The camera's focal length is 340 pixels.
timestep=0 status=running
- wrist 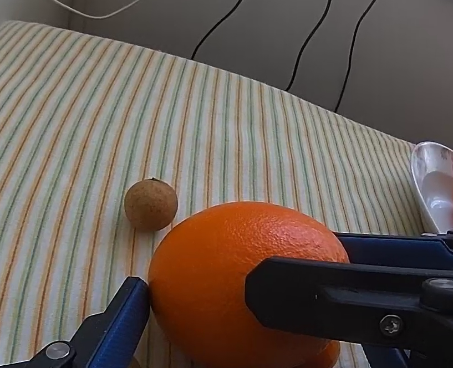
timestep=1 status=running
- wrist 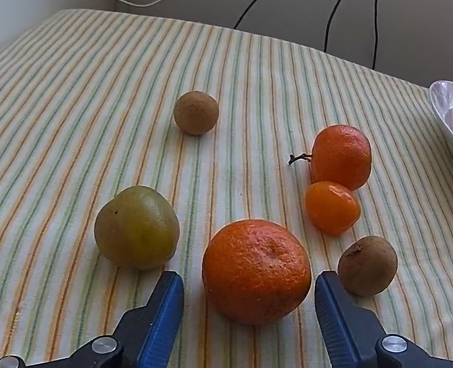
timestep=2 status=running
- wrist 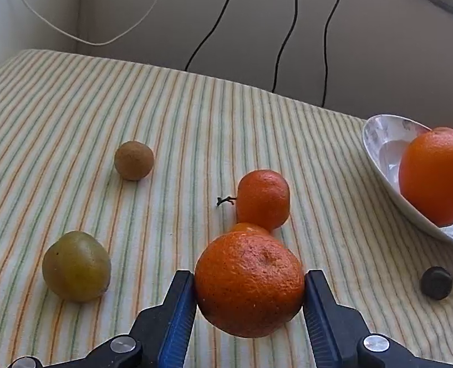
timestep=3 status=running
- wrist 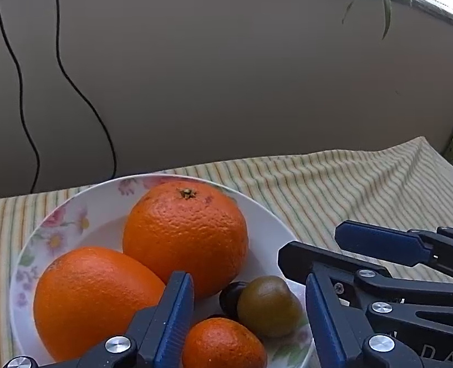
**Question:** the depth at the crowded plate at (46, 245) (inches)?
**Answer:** Roughly 7.4 inches.

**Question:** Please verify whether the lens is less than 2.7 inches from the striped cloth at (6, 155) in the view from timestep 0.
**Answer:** No.

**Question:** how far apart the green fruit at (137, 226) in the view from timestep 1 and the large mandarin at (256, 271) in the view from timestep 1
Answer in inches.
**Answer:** It's about 1.7 inches.

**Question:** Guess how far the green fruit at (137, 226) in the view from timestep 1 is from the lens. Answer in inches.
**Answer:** Approximately 4.5 inches.

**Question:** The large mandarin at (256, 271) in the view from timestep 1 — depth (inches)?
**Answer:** About 4.1 inches.

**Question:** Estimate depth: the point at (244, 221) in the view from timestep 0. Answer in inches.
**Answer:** 4.3 inches or so.

